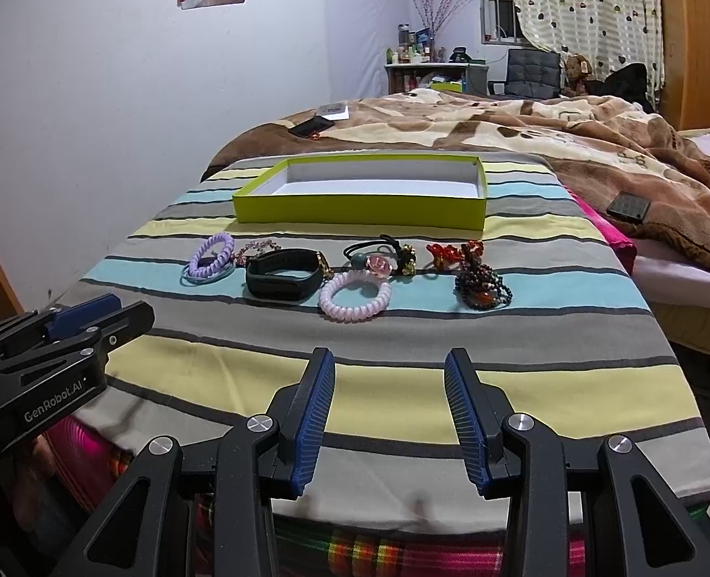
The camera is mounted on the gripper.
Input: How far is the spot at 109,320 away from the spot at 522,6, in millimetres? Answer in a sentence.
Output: The distance separating the spot at 109,320 and the spot at 522,6 is roughly 2980 millimetres.
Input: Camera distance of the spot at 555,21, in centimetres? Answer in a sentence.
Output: Seen from the camera, the spot at 555,21 lies at a depth of 160.6 centimetres.
